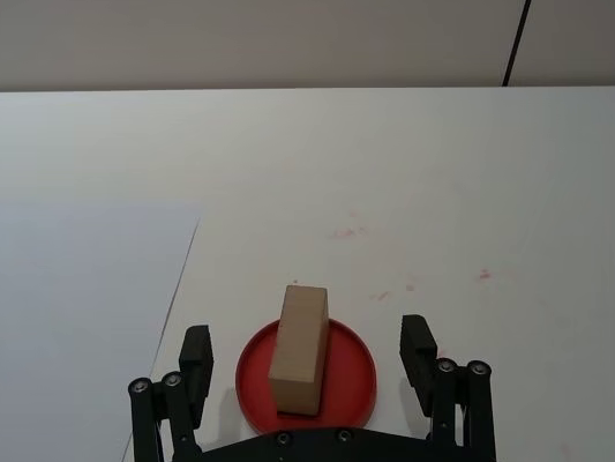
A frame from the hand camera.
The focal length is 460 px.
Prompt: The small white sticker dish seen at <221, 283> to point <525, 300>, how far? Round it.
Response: no small white sticker dish visible

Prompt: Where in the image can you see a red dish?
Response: <355, 384>

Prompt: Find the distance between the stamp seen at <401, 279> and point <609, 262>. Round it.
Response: no stamp in this image

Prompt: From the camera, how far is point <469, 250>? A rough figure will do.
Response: 271 millimeters

